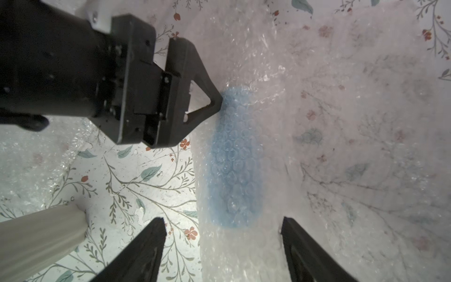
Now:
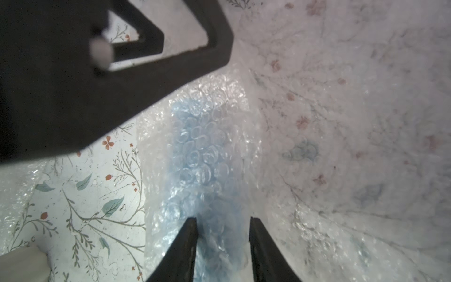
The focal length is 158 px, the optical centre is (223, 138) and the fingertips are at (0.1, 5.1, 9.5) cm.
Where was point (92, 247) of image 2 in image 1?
[129, 207]
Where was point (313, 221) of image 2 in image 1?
[315, 189]
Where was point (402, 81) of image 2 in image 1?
[383, 91]
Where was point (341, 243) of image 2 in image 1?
[335, 206]
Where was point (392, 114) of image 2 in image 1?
[375, 114]
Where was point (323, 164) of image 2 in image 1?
[325, 147]
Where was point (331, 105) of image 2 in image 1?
[333, 104]
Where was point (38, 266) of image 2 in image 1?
[76, 222]
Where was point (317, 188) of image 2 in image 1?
[320, 164]
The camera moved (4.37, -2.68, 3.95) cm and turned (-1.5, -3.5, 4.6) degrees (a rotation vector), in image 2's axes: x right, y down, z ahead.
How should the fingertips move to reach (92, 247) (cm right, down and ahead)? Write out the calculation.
Same point in image 1: (129, 207)
Lens distortion: small
Without the rotation = (129, 207) rotated by (1.5, 3.5, -4.6) degrees = (148, 207)
Parallax in x = 148 - 92 = 56 px
Pixels from centre = 148 - 223 = -75 px
Depth = (focal length * move right - pixels from centre * move ahead) / parallax = (158 * 4.37 - (-75) * 3.95) / 56 = (690.46 - (-296.25)) / 56 = 986.71 / 56 = 17.6 cm
Right of the camera ≈ -14.7 cm
Down from the camera ≈ 11.4 cm
From the fingertips = (right, down, depth) - fingertips = (-14.7, 11.4, 17.6) - (0.1, 5.1, 9.5) = (-14.8, 6.3, 8.1) cm
Between the fingers? no
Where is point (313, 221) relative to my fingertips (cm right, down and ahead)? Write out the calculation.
Same point in image 1: (315, 189)
Lens distortion: small
Without the rotation = (315, 189) rotated by (1.5, 3.5, -4.6) degrees = (331, 178)
Parallax in y = 178 - 221 = -43 px
Pixels from centre = 178 - 138 = 40 px
Depth = (focal length * move down - pixels from centre * move ahead) / parallax = (158 * (-2.68) - 40 * 3.95) / (-43) = (-423.44 - 158) / (-43) = -581.44 / (-43) = 13.5 cm
Right of the camera ≈ 7.7 cm
Down from the camera ≈ 6.6 cm
From the fingertips = (right, down, depth) - fingertips = (7.7, 6.6, 13.5) - (0.1, 5.1, 9.5) = (7.6, 1.5, 4.0) cm
Between the fingers? no
